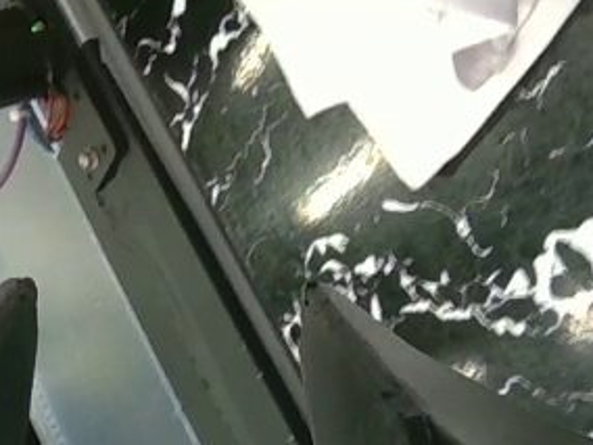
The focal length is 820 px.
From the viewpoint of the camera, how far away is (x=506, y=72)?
26.0 centimetres

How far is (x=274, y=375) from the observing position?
0.452 m

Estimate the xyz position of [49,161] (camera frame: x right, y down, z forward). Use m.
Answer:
(-0.188, -0.046, 0.602)

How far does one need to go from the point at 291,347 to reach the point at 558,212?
0.618 ft

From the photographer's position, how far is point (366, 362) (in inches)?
4.09

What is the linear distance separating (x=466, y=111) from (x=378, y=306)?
10.9 cm

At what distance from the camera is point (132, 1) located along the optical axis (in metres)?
0.429

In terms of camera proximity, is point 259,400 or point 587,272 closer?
point 587,272

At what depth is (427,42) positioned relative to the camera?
279 mm

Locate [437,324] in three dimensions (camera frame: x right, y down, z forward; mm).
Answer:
(53, 39, 331)

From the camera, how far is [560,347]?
287mm

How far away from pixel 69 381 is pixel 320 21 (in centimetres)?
55.0

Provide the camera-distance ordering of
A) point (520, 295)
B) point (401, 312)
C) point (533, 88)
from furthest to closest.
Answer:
1. point (401, 312)
2. point (520, 295)
3. point (533, 88)

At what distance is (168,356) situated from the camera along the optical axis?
54.6 cm

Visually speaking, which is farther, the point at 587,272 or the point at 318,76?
the point at 318,76

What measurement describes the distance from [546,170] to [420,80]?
0.051 meters

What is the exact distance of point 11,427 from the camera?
12.6 cm

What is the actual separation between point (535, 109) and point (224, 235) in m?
0.213

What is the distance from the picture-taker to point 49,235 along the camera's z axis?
0.661 meters

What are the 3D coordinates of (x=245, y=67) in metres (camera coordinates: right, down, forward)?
(-0.024, -0.070, 0.370)

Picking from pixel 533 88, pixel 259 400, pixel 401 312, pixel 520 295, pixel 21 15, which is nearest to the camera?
pixel 533 88

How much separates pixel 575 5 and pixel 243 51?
166 mm

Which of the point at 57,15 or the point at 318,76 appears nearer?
the point at 318,76
